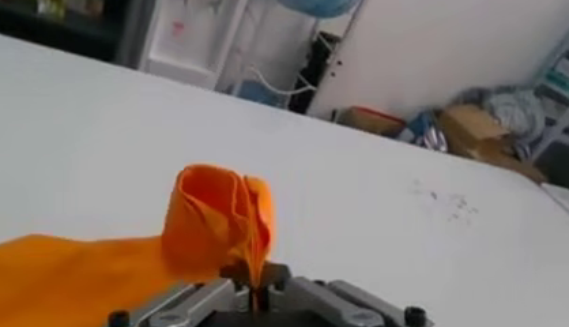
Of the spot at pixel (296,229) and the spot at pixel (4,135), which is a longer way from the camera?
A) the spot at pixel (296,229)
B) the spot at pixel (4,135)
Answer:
A
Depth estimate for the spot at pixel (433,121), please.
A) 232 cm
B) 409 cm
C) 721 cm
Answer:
A
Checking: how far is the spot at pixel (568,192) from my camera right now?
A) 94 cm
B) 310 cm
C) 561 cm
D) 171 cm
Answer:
A
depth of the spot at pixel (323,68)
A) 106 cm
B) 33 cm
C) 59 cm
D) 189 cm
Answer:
D
